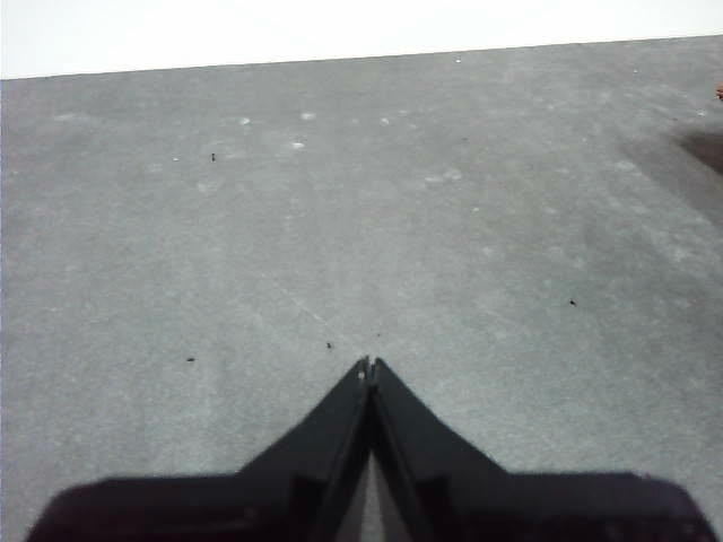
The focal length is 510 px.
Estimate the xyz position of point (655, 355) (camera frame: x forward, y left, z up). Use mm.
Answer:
(275, -152, -44)

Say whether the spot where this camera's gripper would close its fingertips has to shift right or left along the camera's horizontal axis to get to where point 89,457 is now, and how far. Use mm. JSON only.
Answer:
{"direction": "left", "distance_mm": 123}

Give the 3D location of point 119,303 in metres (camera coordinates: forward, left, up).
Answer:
(0.306, 0.149, -0.019)

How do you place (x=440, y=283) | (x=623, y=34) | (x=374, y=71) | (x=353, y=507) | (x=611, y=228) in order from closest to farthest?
(x=353, y=507)
(x=440, y=283)
(x=611, y=228)
(x=374, y=71)
(x=623, y=34)

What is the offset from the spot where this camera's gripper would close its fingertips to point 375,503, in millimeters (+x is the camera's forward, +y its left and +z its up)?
(80, -2, -69)

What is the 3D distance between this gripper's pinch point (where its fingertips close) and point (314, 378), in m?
0.13

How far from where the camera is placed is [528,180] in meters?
0.43

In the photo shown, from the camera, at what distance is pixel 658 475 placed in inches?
8.64

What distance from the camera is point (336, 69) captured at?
66.9cm

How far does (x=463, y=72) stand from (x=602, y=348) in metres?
0.48

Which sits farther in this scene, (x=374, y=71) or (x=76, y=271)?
(x=374, y=71)

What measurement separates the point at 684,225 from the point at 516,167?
13.7 centimetres

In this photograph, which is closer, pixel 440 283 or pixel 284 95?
pixel 440 283

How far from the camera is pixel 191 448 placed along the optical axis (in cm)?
22.9

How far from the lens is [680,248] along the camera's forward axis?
351 millimetres

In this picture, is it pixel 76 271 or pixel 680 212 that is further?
pixel 680 212

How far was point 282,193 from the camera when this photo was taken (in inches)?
16.19

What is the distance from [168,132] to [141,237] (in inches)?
7.37

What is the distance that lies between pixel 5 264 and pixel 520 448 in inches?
13.12

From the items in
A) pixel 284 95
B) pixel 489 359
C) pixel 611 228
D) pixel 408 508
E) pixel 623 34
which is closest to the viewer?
pixel 408 508

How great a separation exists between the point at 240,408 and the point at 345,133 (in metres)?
0.33

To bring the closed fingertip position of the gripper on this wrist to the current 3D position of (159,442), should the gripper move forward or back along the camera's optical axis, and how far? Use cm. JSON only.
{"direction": "forward", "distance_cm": 10.0}

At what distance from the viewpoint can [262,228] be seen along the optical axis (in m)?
0.37

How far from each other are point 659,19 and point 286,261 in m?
0.76

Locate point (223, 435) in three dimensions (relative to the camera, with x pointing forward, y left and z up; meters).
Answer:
(0.235, 0.067, -0.075)

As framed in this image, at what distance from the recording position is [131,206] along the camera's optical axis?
0.40m

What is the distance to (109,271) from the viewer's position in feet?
1.08
